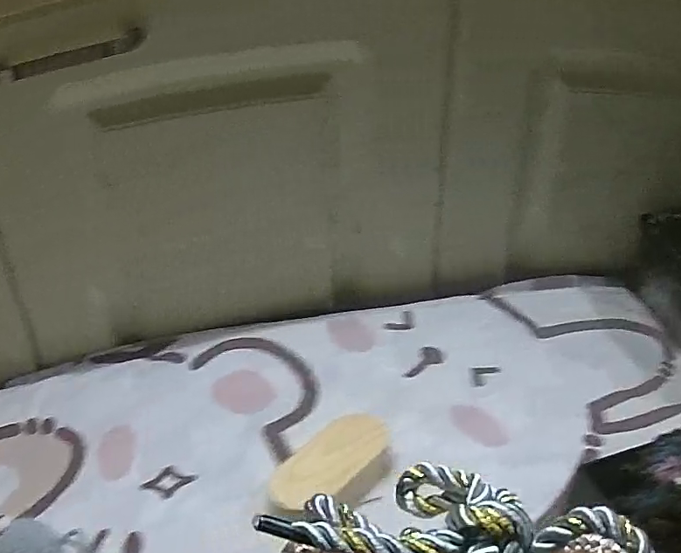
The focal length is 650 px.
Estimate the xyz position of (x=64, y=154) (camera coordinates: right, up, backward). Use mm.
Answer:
(-194, 93, -427)

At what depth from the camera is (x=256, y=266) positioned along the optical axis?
517 mm

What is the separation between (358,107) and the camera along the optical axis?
1.520ft

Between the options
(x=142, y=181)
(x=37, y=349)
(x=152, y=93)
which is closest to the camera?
(x=152, y=93)

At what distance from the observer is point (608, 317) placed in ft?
1.76

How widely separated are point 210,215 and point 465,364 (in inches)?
8.85

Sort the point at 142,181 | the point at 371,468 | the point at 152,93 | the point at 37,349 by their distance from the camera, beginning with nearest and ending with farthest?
the point at 371,468 → the point at 152,93 → the point at 142,181 → the point at 37,349

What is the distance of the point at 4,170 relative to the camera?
1.376 feet

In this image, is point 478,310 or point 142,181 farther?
point 478,310

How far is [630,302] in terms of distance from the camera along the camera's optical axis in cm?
55.8

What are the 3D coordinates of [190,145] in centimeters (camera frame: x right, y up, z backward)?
(-10.7, 9.5, -45.0)

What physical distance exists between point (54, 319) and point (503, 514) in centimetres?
45.9

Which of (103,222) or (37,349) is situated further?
(37,349)

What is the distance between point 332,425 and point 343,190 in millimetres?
183

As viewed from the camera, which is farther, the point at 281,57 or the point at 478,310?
the point at 478,310

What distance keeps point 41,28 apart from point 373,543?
0.39m

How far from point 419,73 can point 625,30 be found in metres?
0.17

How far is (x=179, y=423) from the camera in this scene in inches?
17.63

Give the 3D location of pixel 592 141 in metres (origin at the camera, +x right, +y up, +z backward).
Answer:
(0.205, 0.122, -0.518)

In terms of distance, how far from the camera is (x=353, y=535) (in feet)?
0.40

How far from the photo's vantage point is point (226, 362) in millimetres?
496

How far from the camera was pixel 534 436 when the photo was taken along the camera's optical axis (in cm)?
42.5

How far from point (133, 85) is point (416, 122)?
20.6 centimetres
